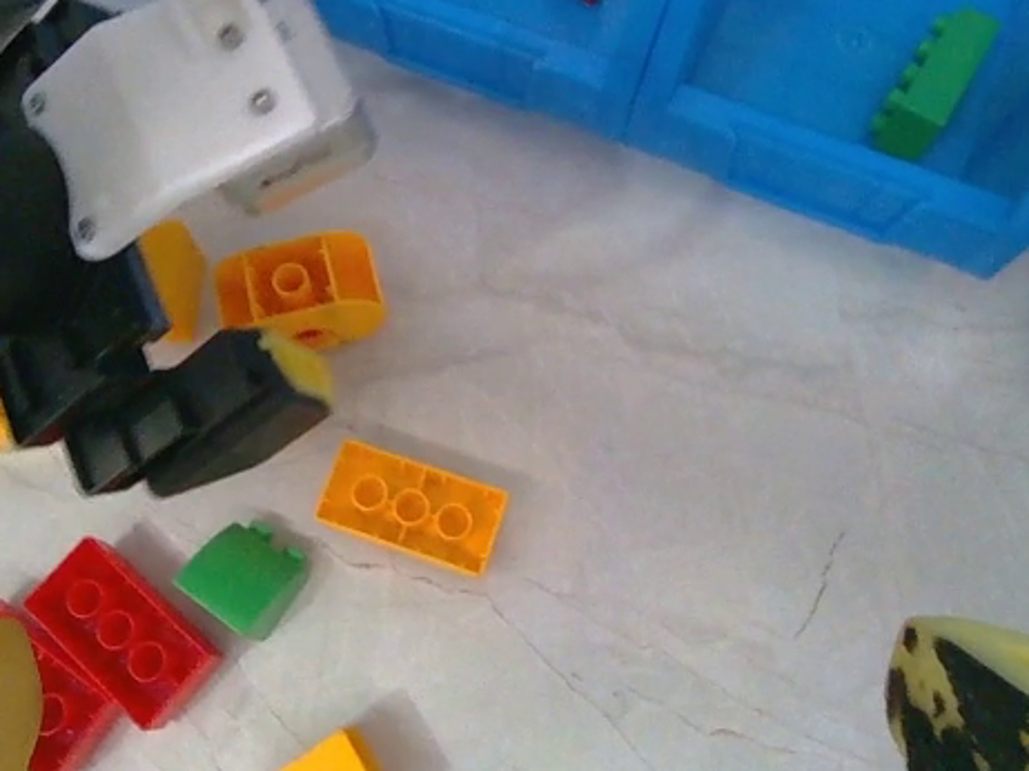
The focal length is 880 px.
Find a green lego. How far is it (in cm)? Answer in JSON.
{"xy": [916, 112], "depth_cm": 35.5}
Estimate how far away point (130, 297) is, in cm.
22.5
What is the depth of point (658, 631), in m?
0.314
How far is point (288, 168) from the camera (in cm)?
22.6
